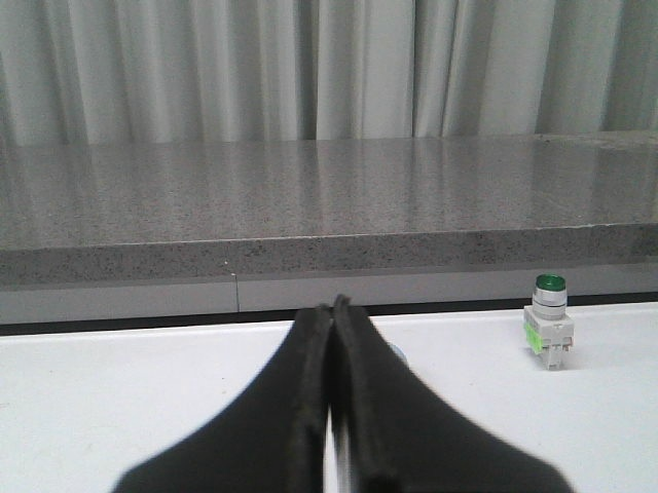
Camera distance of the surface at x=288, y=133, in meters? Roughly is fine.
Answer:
1.15
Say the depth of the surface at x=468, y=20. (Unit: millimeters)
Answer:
1077
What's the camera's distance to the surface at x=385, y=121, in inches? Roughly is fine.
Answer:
45
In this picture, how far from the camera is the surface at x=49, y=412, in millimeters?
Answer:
409
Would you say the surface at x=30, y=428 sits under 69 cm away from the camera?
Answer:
yes
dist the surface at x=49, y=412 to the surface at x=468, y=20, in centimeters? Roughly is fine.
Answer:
103
